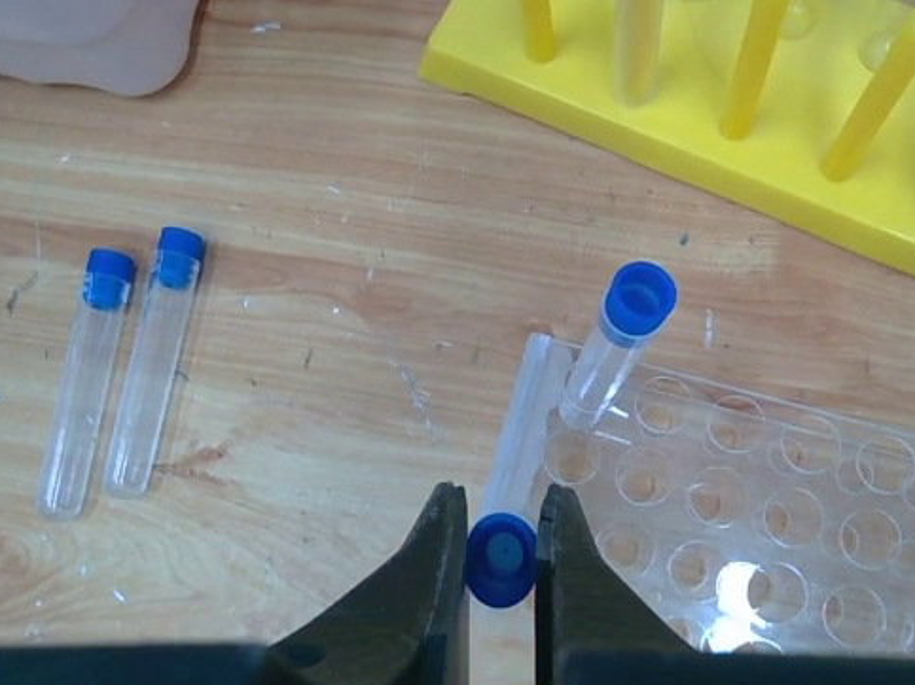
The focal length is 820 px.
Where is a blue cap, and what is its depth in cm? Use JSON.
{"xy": [501, 549], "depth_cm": 12.1}
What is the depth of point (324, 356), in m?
0.25
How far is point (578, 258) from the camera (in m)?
0.25
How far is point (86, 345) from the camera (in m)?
0.26
